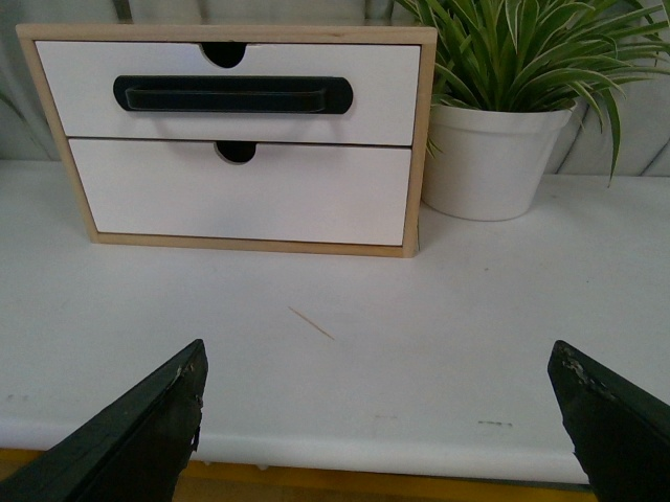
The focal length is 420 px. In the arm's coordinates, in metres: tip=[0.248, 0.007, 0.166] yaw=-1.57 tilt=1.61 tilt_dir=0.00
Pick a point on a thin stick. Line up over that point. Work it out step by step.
Thin stick: pixel (312, 323)
Going straight down, the gripper lands: below the picture
Error right in the picture ≈ -0.030 m
Error up in the picture ≈ 0.199 m
Picture right, in the arm's axes = (cos(yaw), sin(yaw)) = (cos(-1.57), sin(-1.57)) = (0.001, -1.000)
Picture up, in the arm's axes = (-sin(yaw), cos(yaw)) = (1.000, 0.001)
Move = error right · picture right + error up · picture up = -0.030 · (0.001, -1.000) + 0.199 · (1.000, 0.001) = (0.199, 0.030) m
Goal = tip + move = (0.248, 0.007) + (0.199, 0.030) = (0.447, 0.037) m
Distance to move = √(0.199² + 0.030²) = 0.201 m
Lined up to begin with (within 0.02 m)? 0.201 ≥ 0.02, so no
